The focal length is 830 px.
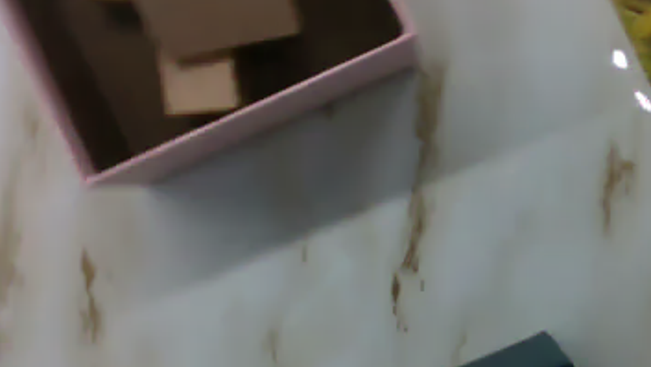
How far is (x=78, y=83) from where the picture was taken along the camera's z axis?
0.39 m

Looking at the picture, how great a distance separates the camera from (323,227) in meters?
0.40

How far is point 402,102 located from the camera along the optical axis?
1.297 feet

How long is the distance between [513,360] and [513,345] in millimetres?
31

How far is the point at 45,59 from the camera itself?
0.36 m

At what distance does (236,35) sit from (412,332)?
0.16m

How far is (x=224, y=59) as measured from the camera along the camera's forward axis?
0.37 meters

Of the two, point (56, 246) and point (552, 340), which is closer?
point (552, 340)

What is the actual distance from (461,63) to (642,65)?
0.281ft

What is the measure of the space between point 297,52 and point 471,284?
137 mm

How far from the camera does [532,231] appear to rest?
0.39 m

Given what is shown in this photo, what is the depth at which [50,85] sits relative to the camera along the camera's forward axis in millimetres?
357

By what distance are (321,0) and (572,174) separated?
14.4 centimetres

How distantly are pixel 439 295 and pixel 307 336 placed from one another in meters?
0.07

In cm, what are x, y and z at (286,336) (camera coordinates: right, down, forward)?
(-1.8, 7.3, 40.2)

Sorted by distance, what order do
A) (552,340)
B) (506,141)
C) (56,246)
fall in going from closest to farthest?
(552,340)
(506,141)
(56,246)

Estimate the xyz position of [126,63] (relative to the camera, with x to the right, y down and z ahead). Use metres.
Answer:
(-0.092, -0.056, 0.409)

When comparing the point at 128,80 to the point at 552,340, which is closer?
the point at 552,340

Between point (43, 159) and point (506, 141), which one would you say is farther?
point (43, 159)

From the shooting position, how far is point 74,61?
400 mm

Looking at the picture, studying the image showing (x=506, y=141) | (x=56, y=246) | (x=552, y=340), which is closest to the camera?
(x=552, y=340)

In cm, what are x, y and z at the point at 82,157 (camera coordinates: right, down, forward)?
(-9.7, -1.0, 35.1)

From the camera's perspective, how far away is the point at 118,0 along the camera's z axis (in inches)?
16.13
